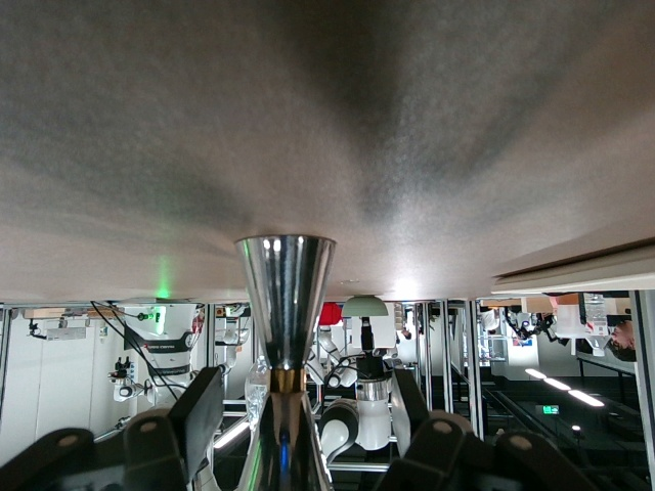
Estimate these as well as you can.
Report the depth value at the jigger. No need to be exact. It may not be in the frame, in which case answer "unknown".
roughly 0.14 m

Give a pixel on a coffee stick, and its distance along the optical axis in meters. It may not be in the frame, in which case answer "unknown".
unknown

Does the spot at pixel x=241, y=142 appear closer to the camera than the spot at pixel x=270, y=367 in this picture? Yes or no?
yes

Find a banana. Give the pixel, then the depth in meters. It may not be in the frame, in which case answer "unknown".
unknown

